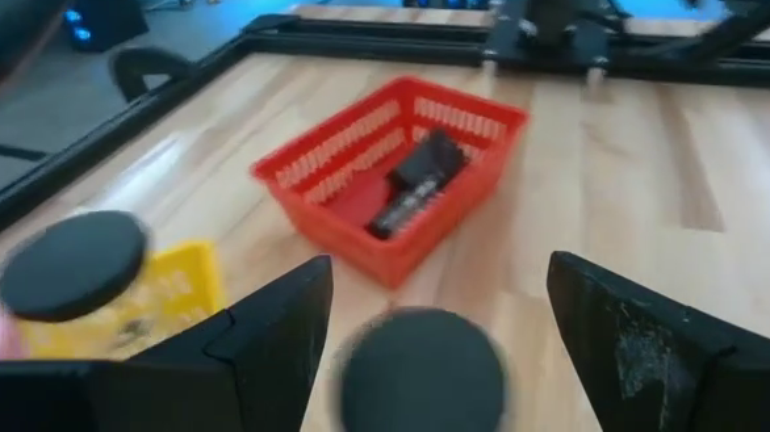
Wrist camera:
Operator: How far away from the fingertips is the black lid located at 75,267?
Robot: about 12.5 centimeters
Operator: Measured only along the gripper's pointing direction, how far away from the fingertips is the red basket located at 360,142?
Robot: about 22.0 centimeters
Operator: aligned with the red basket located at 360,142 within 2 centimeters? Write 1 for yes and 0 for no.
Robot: 0
